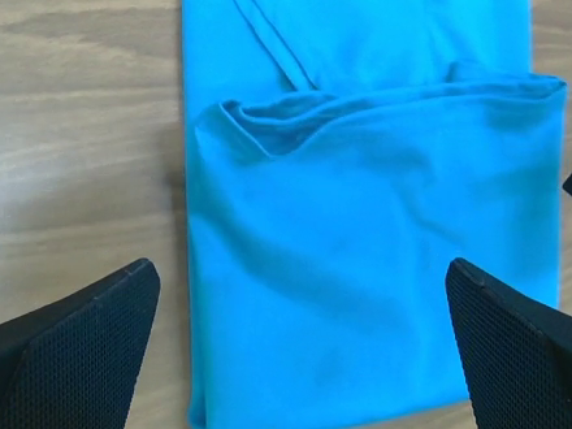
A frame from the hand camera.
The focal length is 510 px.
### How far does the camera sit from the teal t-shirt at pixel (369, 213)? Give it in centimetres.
26.5 cm

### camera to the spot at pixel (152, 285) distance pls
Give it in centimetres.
14.8 cm

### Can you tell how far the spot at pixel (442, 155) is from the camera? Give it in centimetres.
27.6 cm

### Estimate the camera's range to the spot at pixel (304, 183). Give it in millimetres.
251 mm

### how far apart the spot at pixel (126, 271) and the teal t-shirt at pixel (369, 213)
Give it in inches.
6.1 in

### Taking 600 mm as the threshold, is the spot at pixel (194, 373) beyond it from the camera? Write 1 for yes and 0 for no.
0

